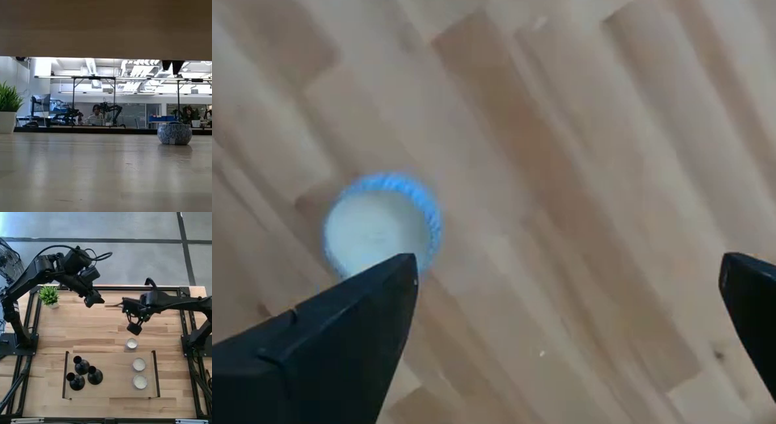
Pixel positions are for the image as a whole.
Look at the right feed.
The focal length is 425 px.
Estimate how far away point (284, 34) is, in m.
0.23
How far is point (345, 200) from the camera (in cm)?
22.5
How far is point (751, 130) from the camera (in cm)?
27.9
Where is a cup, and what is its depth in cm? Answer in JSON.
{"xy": [383, 227], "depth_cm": 23.5}
